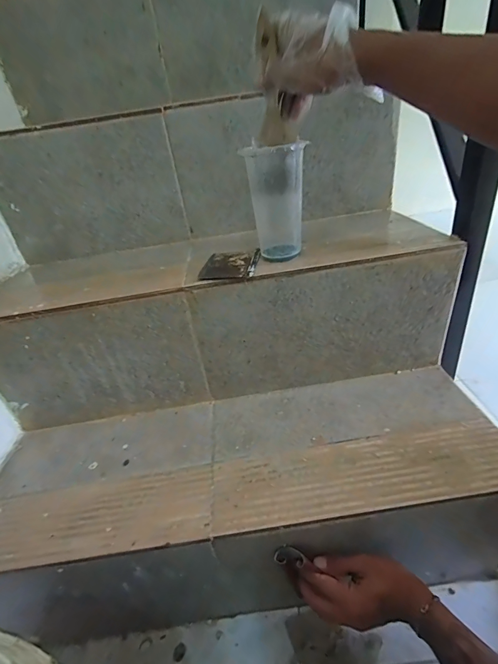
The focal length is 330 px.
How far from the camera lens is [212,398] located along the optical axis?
1.858 feet

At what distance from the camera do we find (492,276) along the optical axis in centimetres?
129.4

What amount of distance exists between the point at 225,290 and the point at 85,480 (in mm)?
336

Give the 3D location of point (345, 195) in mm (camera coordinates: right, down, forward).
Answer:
(186, -262, 633)

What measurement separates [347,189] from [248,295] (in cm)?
32.8

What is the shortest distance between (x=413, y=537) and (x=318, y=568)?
253mm

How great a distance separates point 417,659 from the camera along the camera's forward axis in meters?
0.442

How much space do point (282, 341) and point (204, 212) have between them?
0.296 m

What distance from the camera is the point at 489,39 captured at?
258 millimetres

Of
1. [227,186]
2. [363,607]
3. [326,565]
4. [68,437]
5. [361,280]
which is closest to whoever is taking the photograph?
[363,607]

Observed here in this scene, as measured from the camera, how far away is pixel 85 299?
0.458 m

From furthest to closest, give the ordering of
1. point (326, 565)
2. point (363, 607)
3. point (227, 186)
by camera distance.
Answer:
1. point (227, 186)
2. point (326, 565)
3. point (363, 607)

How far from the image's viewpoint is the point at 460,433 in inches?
17.83

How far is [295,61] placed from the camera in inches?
12.89

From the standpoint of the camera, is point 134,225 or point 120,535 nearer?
point 120,535

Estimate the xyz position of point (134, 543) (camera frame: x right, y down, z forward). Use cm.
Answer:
(-13.2, 24.5, 38.1)

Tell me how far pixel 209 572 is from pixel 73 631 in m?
0.263

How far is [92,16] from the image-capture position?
59.1cm

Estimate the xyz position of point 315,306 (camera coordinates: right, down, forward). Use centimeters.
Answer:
(9.9, -3.7, 48.8)

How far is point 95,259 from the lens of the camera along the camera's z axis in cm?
60.8

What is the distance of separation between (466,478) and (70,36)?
3.158 feet

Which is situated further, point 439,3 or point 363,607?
point 439,3

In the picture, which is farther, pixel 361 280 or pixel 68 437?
pixel 68 437
